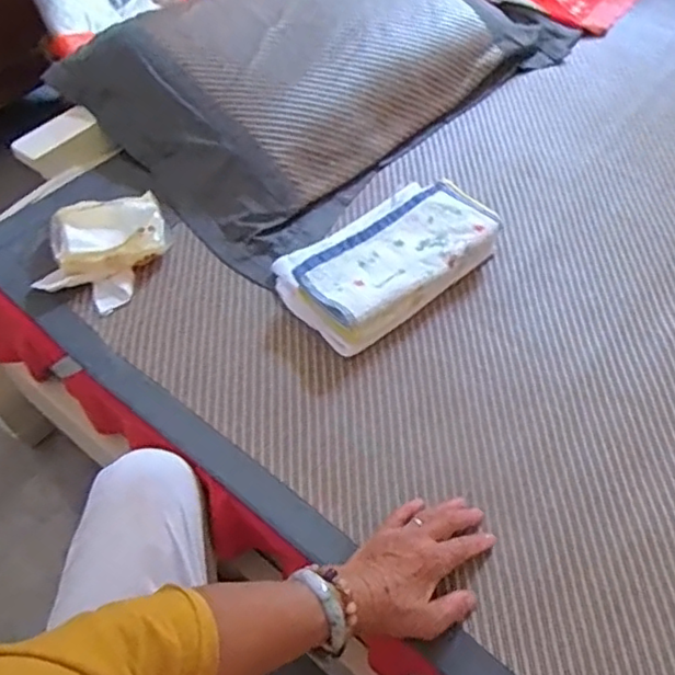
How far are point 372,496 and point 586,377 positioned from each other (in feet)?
0.919

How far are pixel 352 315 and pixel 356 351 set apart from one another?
48 millimetres

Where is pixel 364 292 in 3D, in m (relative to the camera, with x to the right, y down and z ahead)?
(0.030, -0.051, 0.756)

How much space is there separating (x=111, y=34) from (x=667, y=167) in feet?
2.617

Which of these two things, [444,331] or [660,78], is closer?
[444,331]

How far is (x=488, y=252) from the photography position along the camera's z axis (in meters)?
0.838

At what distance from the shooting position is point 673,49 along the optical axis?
1.117 m

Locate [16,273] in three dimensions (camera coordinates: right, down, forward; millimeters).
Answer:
(-394, -79, 834)

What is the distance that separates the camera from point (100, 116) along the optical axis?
0.935 m

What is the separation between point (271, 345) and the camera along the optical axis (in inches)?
30.27

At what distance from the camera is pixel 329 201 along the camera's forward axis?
0.899m

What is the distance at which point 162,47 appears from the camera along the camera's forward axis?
921mm

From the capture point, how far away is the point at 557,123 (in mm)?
1015

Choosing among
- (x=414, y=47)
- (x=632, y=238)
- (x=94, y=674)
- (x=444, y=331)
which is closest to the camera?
(x=94, y=674)

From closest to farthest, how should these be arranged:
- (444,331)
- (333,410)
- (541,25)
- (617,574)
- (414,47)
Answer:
(617,574) < (333,410) < (444,331) < (414,47) < (541,25)

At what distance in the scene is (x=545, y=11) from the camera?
1161mm

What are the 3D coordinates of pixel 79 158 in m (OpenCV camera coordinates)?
(-0.359, -0.249, 0.944)

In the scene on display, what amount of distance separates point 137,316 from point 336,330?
0.237 m

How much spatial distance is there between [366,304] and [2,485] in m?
0.786

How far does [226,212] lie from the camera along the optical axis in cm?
85.3

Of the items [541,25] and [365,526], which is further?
[541,25]

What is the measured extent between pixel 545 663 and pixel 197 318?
1.653ft

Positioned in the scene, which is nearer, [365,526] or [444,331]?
[365,526]
